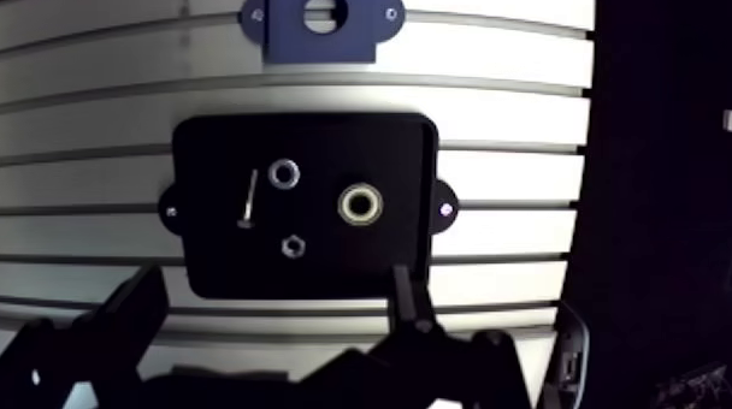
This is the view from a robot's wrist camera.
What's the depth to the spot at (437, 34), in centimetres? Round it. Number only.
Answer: 33
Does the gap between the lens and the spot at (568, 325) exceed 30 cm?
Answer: Yes
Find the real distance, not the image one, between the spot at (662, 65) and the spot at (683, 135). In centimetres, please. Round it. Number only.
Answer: 27
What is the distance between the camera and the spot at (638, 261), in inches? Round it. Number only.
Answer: 59
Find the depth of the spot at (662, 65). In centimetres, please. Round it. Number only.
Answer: 130
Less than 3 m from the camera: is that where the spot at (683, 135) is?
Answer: Yes
